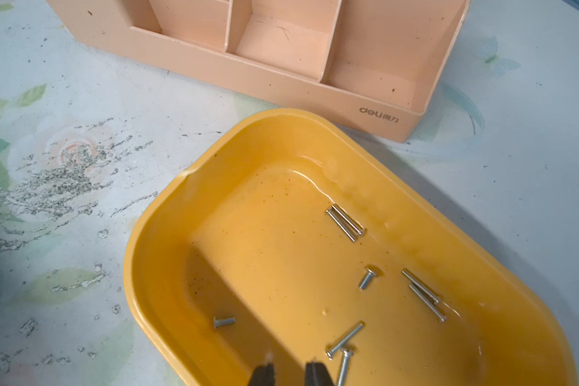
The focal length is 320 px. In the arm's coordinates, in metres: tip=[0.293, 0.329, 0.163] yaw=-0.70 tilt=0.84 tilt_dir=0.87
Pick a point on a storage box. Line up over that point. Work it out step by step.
Storage box: pixel (137, 243)
Where the gripper would land: (281, 349)
Offset right in the image ≈ -0.088 m
Offset up in the image ≈ 0.057 m
Image right, in the arm's axes = (cos(yaw), sin(yaw)) = (cos(-0.70), sin(-0.70)) = (0.765, -0.644)
Image up, in the arm's axes = (-sin(yaw), cos(yaw)) = (0.644, 0.765)
Move = offset right × image right + offset up × image up = -0.088 × (0.765, -0.644) + 0.057 × (0.644, 0.765) = (-0.031, 0.100) m
Target = tip + move = (0.293, 0.329) + (-0.031, 0.100) = (0.262, 0.429) m
Length of the move = √((-0.031)² + 0.100²) = 0.105 m
Already lined up (within 0.02 m)? 0.105 ≥ 0.02, so no
